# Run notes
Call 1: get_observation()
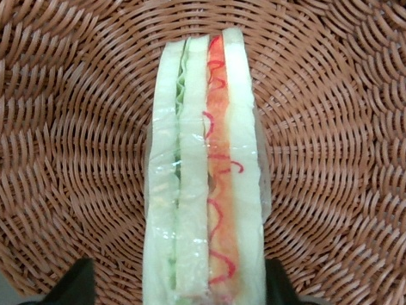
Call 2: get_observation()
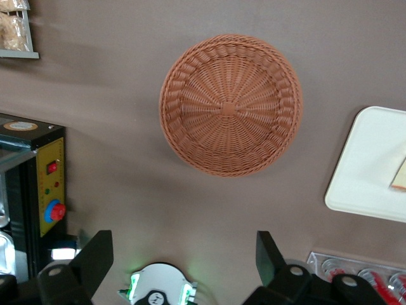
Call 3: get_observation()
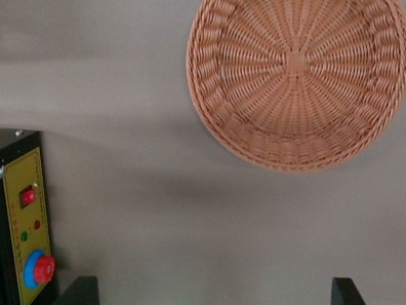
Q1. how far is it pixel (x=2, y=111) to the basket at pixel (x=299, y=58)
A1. approximately 0.454 meters

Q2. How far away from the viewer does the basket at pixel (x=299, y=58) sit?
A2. approximately 0.545 meters

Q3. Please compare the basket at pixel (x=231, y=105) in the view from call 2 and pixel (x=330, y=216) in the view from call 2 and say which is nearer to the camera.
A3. the basket at pixel (x=231, y=105) in the view from call 2

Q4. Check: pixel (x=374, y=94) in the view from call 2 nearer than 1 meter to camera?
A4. yes

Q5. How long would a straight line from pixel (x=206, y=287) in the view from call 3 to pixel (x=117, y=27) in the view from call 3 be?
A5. approximately 0.443 meters

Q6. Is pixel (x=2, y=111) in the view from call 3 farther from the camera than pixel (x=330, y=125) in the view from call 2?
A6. yes

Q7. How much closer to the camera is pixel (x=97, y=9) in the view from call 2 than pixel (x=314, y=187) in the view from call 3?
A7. 0.105 meters

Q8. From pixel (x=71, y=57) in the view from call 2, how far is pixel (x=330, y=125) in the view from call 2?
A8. approximately 0.602 meters

